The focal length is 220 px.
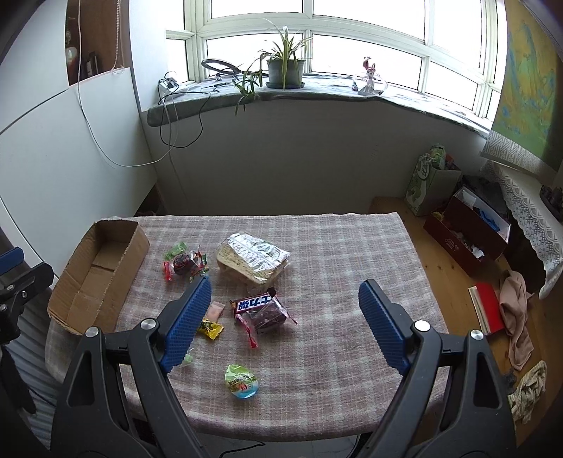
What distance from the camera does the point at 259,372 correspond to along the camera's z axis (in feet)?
0.805

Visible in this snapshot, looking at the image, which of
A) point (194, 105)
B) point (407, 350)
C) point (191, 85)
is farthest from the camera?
point (191, 85)

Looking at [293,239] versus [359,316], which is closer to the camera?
[359,316]

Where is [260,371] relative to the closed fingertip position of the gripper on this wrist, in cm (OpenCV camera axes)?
(-3.1, 16.7, 11.8)

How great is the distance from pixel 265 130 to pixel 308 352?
0.674 meters

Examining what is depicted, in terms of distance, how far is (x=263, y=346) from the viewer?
0.901ft

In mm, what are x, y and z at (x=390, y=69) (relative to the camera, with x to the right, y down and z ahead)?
(751, -1073, 1096)

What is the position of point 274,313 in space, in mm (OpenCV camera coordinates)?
(-12, 125, 281)

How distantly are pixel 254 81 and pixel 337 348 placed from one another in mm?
717

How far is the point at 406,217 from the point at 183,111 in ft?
3.200

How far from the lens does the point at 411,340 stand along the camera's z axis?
6.4 cm

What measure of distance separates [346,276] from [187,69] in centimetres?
148.8

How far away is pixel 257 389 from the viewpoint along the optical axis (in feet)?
0.746

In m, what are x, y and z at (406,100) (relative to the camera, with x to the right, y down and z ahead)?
(0.529, -0.525, 0.713)

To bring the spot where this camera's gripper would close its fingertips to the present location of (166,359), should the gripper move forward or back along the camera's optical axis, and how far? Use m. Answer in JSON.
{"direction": "back", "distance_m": 0.069}

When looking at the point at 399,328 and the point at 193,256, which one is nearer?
the point at 399,328

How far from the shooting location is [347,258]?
390 mm

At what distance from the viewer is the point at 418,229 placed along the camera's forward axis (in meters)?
0.768

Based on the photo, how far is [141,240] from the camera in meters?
0.370

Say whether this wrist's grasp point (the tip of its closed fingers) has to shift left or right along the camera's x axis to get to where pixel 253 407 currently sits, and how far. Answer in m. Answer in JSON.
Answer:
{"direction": "left", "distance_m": 0.040}

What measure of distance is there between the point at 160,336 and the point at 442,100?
73.16 inches

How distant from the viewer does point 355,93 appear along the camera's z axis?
670 millimetres

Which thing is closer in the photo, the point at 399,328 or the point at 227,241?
the point at 399,328

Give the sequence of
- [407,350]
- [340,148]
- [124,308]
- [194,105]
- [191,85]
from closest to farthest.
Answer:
[407,350], [124,308], [194,105], [340,148], [191,85]

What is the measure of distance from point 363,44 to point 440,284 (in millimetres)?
1448

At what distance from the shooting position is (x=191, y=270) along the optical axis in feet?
1.164

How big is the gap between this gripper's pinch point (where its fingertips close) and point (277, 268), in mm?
216
